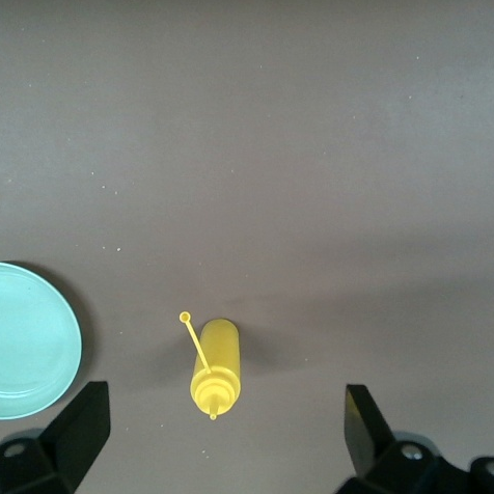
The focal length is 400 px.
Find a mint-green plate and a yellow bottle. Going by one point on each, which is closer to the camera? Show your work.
Mint-green plate: pixel (2, 342), depth ≈ 49.6 cm
Yellow bottle: pixel (215, 382), depth ≈ 37.1 cm
Comparison: 37.1 < 49.6
Closer to the camera: yellow bottle
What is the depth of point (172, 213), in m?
0.488
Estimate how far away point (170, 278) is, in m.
0.500
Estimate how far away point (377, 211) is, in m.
0.501
